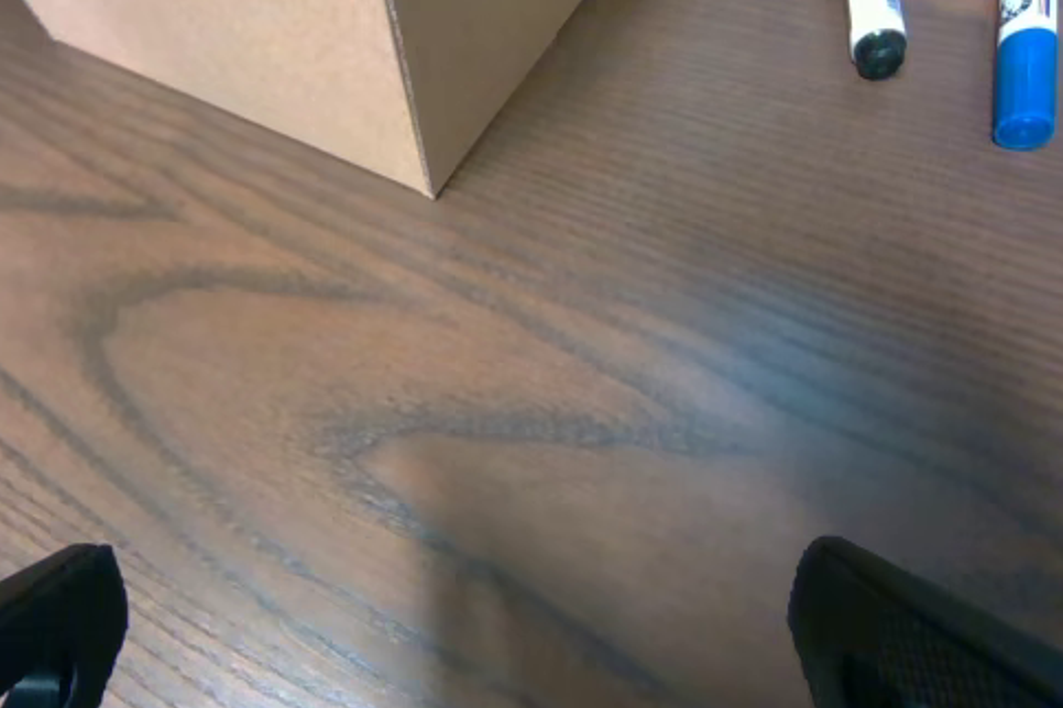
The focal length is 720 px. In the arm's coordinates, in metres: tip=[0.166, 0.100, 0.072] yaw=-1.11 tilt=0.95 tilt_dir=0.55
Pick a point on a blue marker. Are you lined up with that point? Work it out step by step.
Blue marker: pixel (1024, 75)
Going straight down, the gripper lands at: (492, 658)
Error right in the image ≈ 0.168 m
Error up in the image ≈ 0.160 m
Image right, in the arm's axes = (cos(yaw), sin(yaw)) = (cos(-1.11), sin(-1.11)) = (0.445, -0.896)
Image up, in the arm's axes = (-sin(yaw), cos(yaw)) = (0.896, 0.445)
Move = error right · image right + error up · image up = 0.168 · (0.445, -0.896) + 0.160 · (0.896, 0.445) = (0.218, -0.079) m
Goal = tip + move = (0.166, 0.100) + (0.218, -0.079) = (0.384, 0.021) m
Length of the move = √(0.218² + (-0.079)²) = 0.232 m
Lined up (within 0.02 m)? 0.232 ≥ 0.02, so no
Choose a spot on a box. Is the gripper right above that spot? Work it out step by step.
Box: pixel (364, 42)
Going straight down, the gripper lands at: (492, 658)
Error right in the image ≈ -0.028 m
Error up in the image ≈ 0.146 m
Image right, in the arm's axes = (cos(yaw), sin(yaw)) = (cos(-1.11), sin(-1.11)) = (0.445, -0.896)
Image up, in the arm's axes = (-sin(yaw), cos(yaw)) = (0.896, 0.445)
Move = error right · image right + error up · image up = -0.028 · (0.445, -0.896) + 0.146 · (0.896, 0.445) = (0.118, 0.090) m
Goal = tip + move = (0.166, 0.100) + (0.118, 0.090) = (0.284, 0.190) m
Length of the move = √(0.118² + 0.090²) = 0.148 m
Lined up (within 0.02 m)? 0.148 ≥ 0.02, so no
